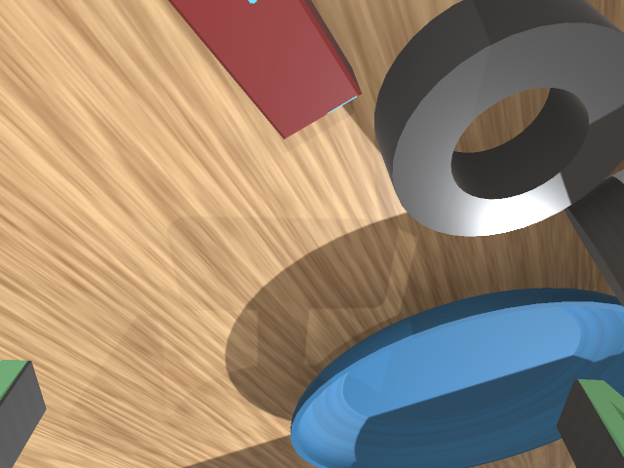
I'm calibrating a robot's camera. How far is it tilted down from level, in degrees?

42°

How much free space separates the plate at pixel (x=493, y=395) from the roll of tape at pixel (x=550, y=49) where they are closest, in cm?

3.6cm

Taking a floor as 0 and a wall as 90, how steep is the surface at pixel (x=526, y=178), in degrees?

90°

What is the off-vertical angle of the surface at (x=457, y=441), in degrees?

56°

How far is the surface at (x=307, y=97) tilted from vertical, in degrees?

90°

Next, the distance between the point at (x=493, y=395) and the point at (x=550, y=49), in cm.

20.9cm

